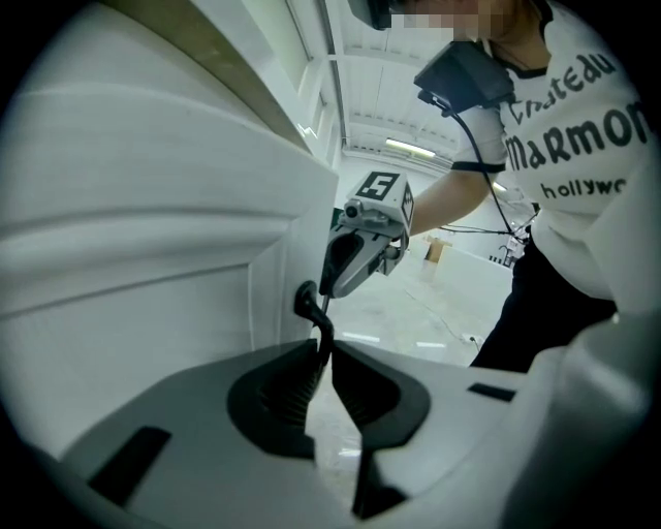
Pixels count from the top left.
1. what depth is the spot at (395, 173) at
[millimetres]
193 millimetres.
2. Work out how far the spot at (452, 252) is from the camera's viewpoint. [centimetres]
193.7 centimetres.
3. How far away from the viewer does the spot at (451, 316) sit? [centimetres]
116.4 centimetres.
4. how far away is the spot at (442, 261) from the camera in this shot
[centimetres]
213.2 centimetres.
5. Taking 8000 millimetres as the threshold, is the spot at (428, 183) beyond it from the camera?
No.
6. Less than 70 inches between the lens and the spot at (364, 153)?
No.
